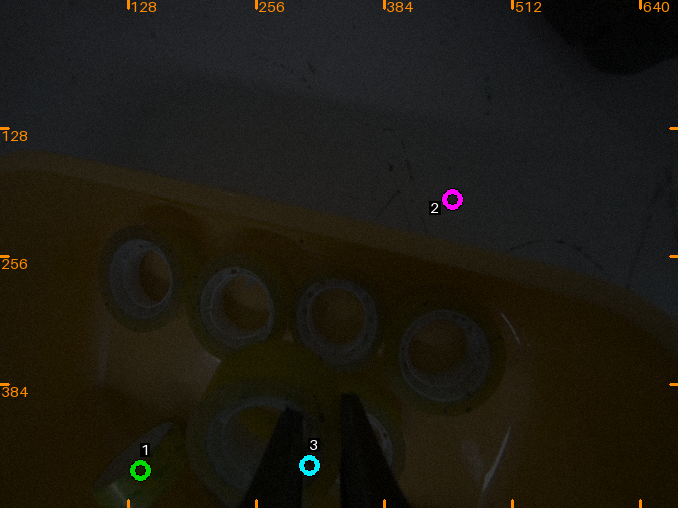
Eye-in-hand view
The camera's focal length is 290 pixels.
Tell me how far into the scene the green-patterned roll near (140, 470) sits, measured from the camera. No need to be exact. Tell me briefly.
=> Roughly 12 cm from the viewpoint.
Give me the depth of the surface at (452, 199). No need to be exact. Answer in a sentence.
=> I'd estimate 14 cm.
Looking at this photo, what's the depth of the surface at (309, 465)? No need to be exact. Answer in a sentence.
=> It's roughly 8 cm from the lens.
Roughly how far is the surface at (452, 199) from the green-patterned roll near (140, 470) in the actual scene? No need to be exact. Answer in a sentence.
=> It's about 18 cm.
